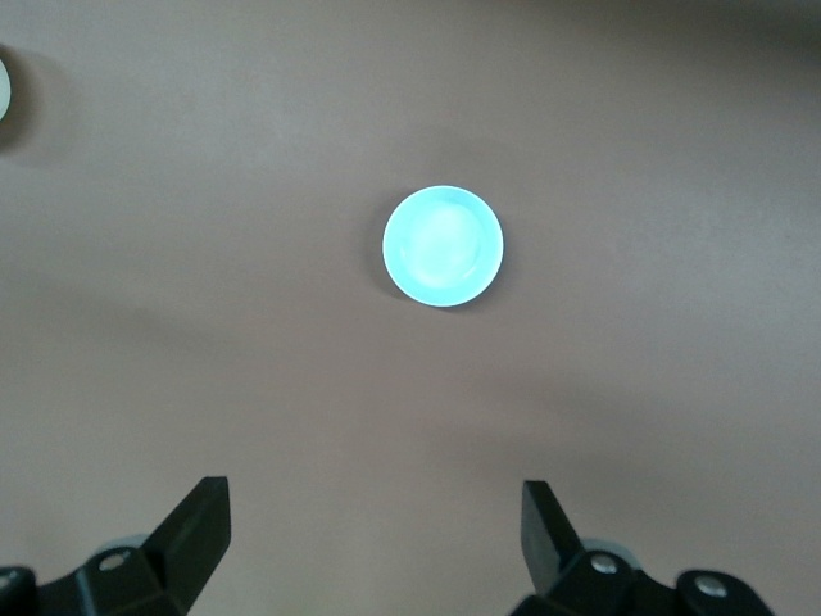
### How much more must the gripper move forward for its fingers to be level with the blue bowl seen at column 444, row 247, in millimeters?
Around 381 mm.

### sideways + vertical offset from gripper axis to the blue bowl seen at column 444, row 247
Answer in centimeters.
Right: 4.7 cm / up: 8.4 cm.

